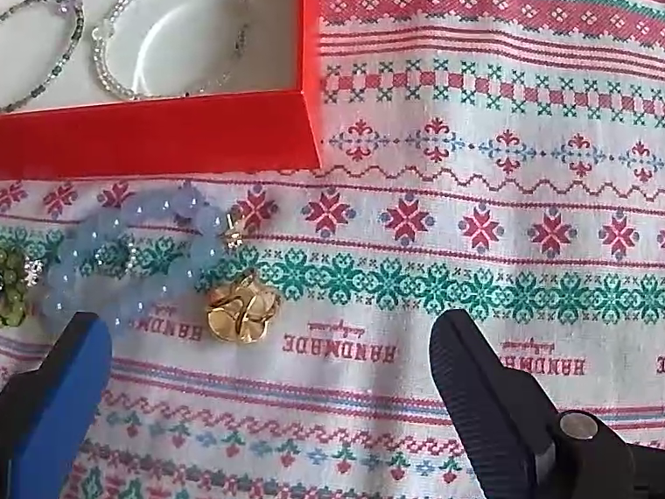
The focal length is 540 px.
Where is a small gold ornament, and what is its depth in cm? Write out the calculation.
Position in the image: (242, 307)
Edges: (223, 340), (257, 276)
Size in the image = √((257 - 223)² + (340 - 276)²) = 72 px
Actual size ≈ 2.6 cm
Depth = focal length × actual size / size in the image = 540 × 2.6 / 72 = 19.5 cm
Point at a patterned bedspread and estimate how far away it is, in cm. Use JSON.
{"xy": [646, 51], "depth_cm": 19.5}
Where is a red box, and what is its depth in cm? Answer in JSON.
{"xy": [262, 130], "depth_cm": 17.8}
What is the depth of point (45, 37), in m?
0.211
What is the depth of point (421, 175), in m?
0.192
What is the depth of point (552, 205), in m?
0.183
